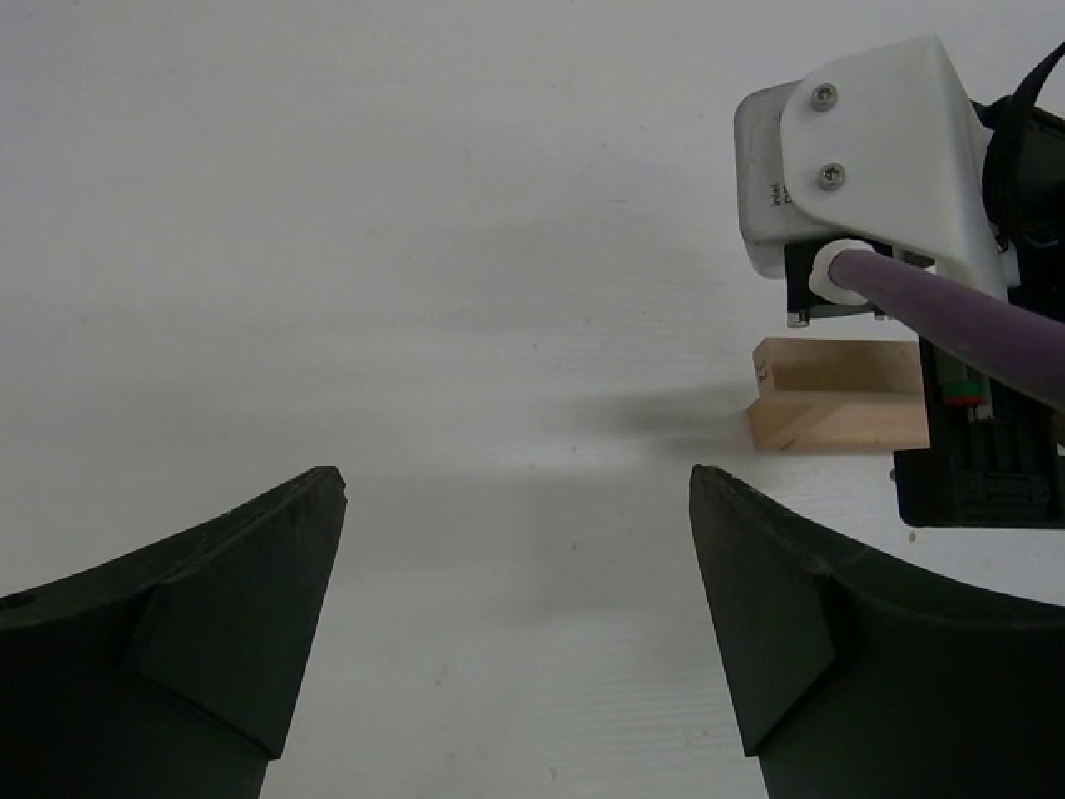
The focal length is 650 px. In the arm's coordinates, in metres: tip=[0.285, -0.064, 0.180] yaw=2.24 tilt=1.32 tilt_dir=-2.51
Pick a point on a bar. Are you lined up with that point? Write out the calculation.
Bar: at (841, 401)
Going straight down, the gripper lands at: (485, 595)
Offset right in the picture ~ 0.146 m
Offset up in the picture ~ 0.068 m
Picture right, in the arm's axes = (cos(yaw), sin(yaw)) = (cos(2.24), sin(2.24)) = (-0.620, 0.784)
Picture up, in the arm's axes = (-sin(yaw), cos(yaw)) = (-0.784, -0.620)
Move = offset right * picture right + offset up * picture up = 0.146 * (-0.620, 0.784) + 0.068 * (-0.784, -0.620) = (-0.144, 0.072) m
Goal = tip + move = (0.285, -0.064) + (-0.144, 0.072) = (0.141, 0.008) m
Distance to move = sqrt((-0.144)**2 + 0.072**2) = 0.161 m
Lined up (within 0.02 m)? 0.161 >= 0.02, so no
